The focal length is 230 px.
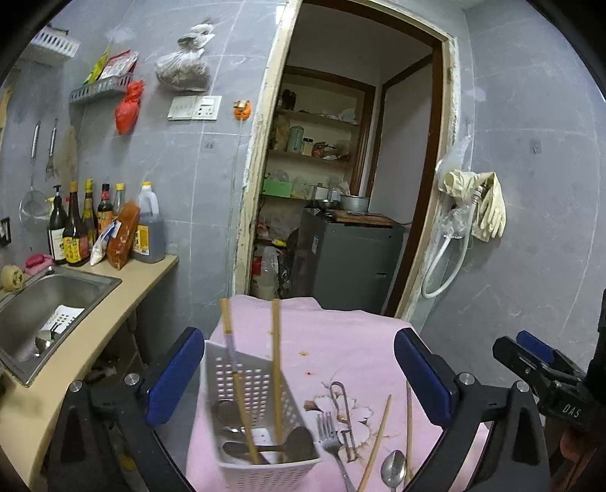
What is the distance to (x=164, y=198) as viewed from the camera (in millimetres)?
654

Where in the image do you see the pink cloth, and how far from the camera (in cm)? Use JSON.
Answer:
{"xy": [341, 333], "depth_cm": 48.5}

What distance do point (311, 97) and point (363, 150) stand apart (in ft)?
2.248

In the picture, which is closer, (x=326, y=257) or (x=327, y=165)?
(x=326, y=257)

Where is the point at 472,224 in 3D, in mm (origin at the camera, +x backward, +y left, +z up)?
(-643, -599, 136)

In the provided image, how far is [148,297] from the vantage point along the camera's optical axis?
763 millimetres

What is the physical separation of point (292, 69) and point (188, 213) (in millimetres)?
1715

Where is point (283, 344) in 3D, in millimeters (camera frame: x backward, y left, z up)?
(-421, 31, -151)

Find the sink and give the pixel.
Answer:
(53, 299)

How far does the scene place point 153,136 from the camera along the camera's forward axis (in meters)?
0.570

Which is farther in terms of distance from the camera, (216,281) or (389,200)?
(389,200)

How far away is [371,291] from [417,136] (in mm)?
994

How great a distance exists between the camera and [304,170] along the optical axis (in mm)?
1956

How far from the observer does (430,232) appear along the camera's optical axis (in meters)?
0.823

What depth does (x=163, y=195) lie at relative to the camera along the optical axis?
65.0 cm

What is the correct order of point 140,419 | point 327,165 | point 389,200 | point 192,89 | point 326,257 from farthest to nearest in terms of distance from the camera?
point 327,165, point 389,200, point 326,257, point 192,89, point 140,419

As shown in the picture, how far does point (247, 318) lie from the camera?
462 mm

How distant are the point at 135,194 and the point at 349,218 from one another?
3.257 feet

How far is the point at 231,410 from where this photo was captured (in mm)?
209
